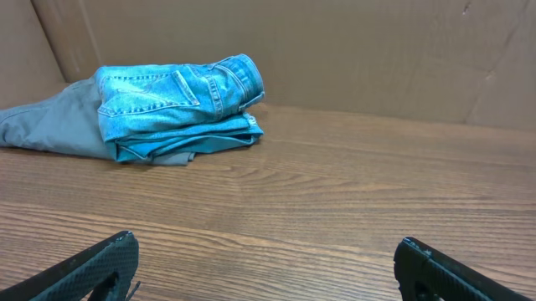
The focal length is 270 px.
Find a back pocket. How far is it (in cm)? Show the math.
Location: (144, 93)
Opposite edges: (102, 96), (190, 89)
Size in the image = √((190 - 102)² + (96 - 89)²) = 88 px
Physical size ≈ 12.8 cm
Depth = focal length · physical size / size in the image = 270 · 12.8 / 88 = 39.3 cm
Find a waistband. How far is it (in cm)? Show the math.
Location: (239, 63)
Opposite edges: (229, 57), (260, 93)
Size in the image = √((260 - 229)² + (93 - 57)²) = 48 px
Physical size ≈ 7.6 cm
Depth = focal length · physical size / size in the image = 270 · 7.6 / 48 = 42.8 cm
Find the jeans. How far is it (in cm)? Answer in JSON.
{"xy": [152, 114], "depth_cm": 37.3}
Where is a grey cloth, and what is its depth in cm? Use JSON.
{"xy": [51, 125], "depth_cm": 40.1}
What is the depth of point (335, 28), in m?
0.52
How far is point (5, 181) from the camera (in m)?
0.35
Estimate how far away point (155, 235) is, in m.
0.29
